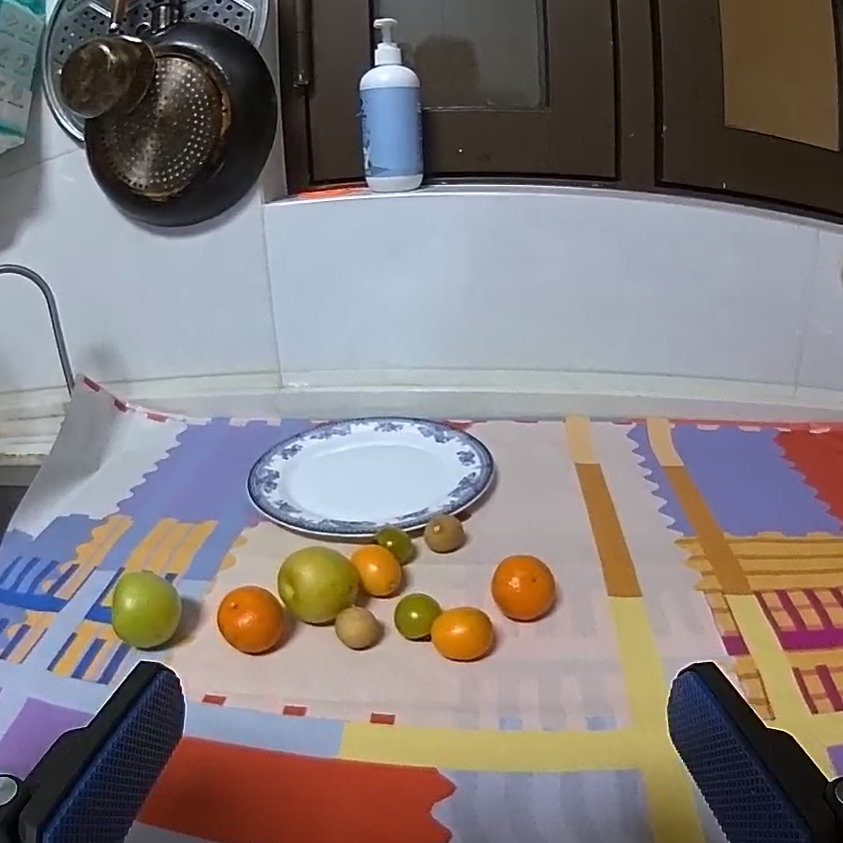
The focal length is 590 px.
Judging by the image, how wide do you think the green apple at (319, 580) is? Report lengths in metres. around 0.048 m
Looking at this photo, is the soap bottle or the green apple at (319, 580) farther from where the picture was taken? the soap bottle
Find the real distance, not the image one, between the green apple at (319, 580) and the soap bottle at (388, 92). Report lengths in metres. around 0.454 m
